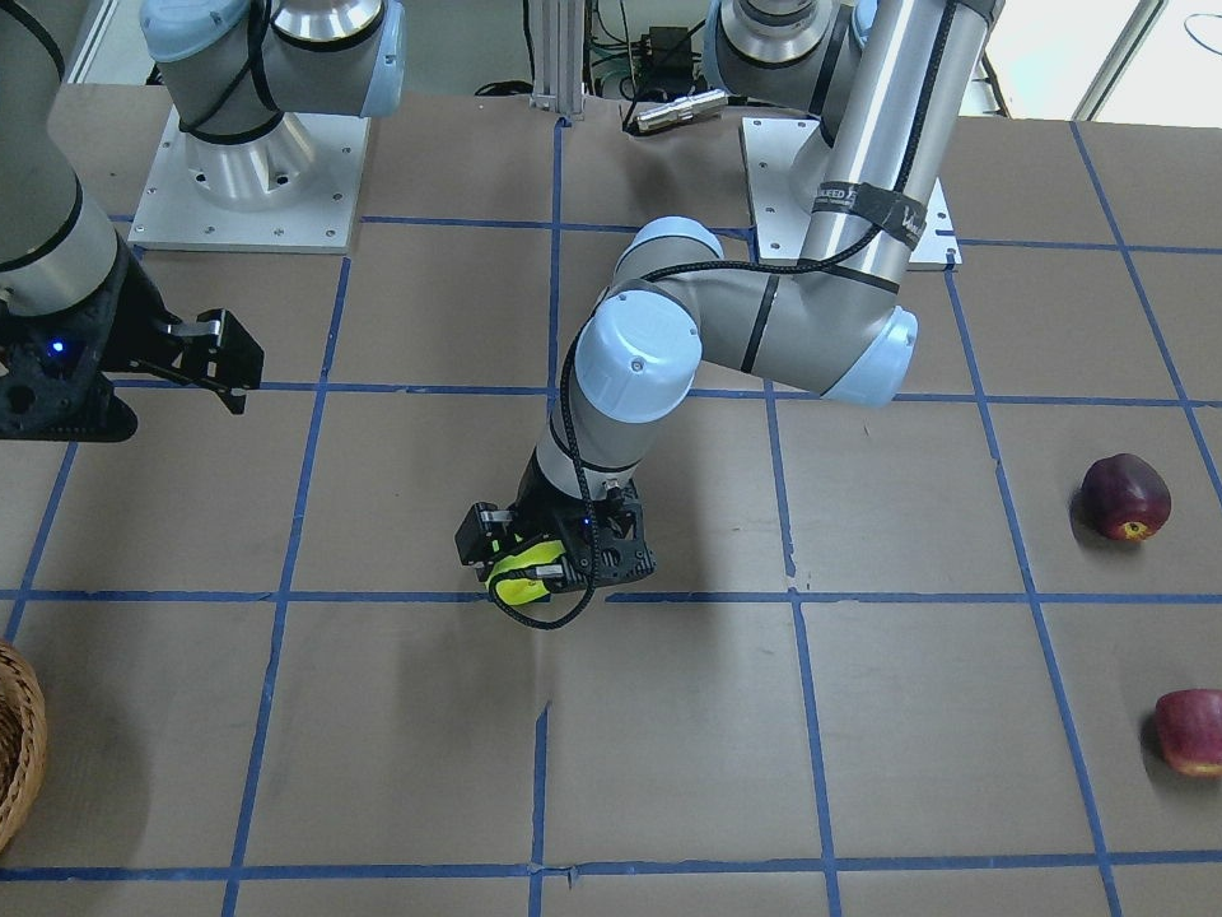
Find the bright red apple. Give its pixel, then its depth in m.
(1203, 732), 0.754 m
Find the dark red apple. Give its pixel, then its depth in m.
(1119, 497), 0.865 m
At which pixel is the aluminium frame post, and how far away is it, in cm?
(559, 24), 108.8 cm
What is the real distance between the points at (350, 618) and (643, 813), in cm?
32.3
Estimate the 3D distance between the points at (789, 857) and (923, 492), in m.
0.397
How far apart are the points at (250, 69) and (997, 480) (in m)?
0.890
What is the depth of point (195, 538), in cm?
86.6
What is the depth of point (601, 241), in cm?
108.8
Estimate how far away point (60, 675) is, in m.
0.796
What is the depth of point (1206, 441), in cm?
97.9
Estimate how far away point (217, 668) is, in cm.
80.2
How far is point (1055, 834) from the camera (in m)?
0.766
